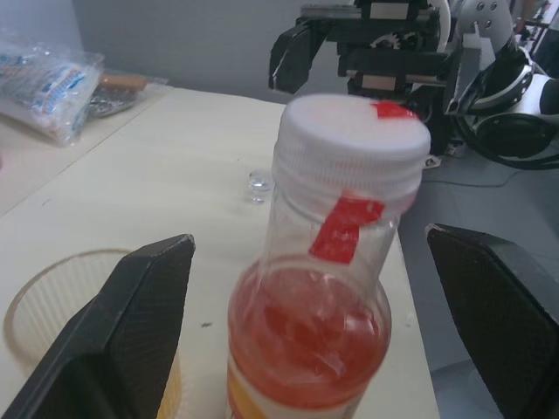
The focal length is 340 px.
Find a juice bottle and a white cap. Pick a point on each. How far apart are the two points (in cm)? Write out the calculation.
Juice bottle: pixel (355, 192), depth ≈ 7.4 cm
White cap: pixel (334, 150), depth ≈ 7.0 cm
Gap across the image ≈ 1.0 cm
Depth gap = 7.4 − 7.0 = 0.4 cm
Total distance = √(gap across the image² + depth gap²) = √(1.0² + 0.4²) = 1.1 cm
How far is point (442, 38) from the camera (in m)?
0.186
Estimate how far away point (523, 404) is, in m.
0.064
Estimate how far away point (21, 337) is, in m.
0.140
